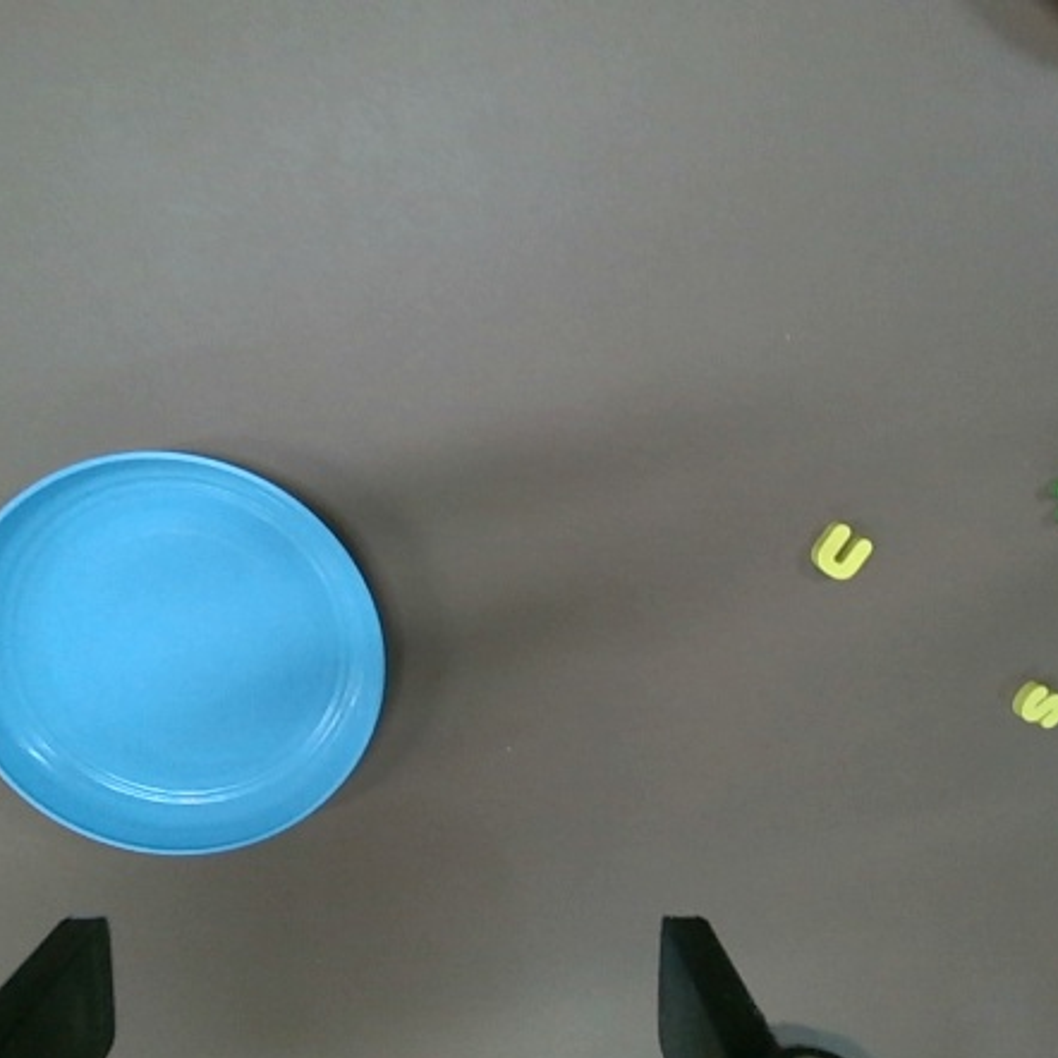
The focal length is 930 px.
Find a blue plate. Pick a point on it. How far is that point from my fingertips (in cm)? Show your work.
Where the fingertips would meet: pixel (389, 936), depth: about 16.4 cm
Blue plate: pixel (166, 659), depth: about 44.6 cm
Forward = object depth - fingertip depth = 44.6 - 16.4 = 28.2 cm
Right of the fingertips: about -12.5 cm
Down from the fingertips: about -2.7 cm
Distance = sqrt(forward^2 + right^2 + down^2) = sqrt(28.2^2 + (-12.5)^2 + (-2.7)^2) = 31.0 cm
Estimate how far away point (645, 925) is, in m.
0.511
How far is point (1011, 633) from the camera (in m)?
0.475
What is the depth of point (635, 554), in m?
0.449
